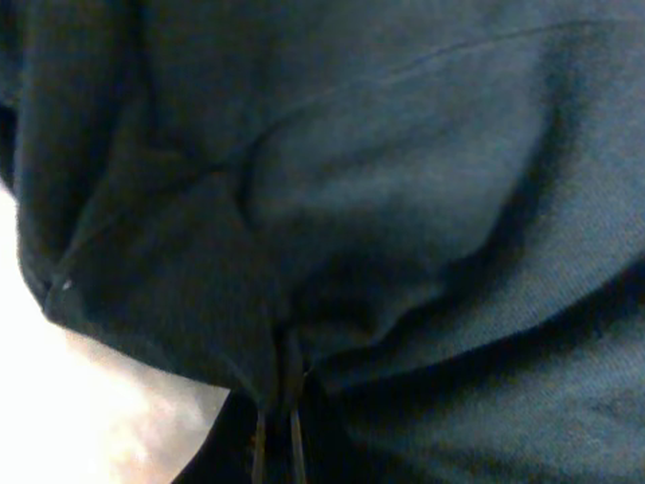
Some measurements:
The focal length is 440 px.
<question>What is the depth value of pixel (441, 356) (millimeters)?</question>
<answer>102 mm.</answer>
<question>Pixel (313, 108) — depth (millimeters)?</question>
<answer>103 mm.</answer>
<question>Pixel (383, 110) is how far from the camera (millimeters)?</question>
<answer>103 mm.</answer>
